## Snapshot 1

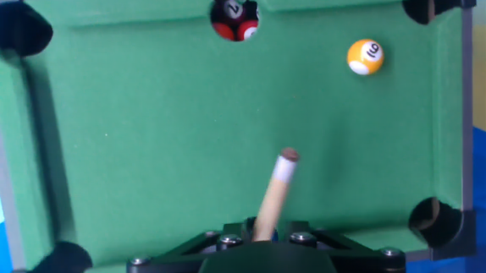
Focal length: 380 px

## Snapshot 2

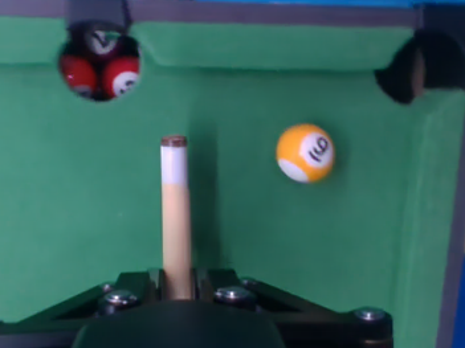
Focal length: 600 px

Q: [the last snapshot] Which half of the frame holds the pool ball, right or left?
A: Right.
